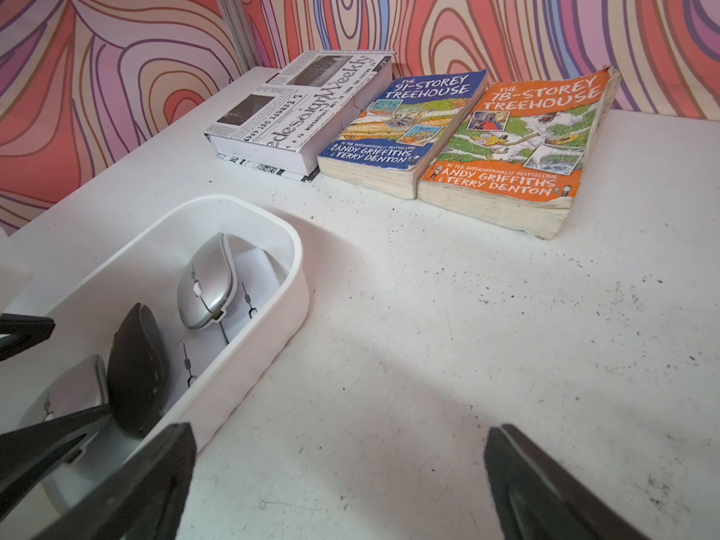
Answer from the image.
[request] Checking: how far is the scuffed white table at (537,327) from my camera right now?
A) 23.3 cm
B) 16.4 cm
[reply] A
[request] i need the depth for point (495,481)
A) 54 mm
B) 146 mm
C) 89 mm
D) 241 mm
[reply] C
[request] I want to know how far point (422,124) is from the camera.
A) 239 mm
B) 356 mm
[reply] B
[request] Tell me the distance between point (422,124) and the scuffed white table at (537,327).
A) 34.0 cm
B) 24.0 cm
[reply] B
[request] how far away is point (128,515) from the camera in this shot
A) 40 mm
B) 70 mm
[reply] B
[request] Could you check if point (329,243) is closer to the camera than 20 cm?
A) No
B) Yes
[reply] A
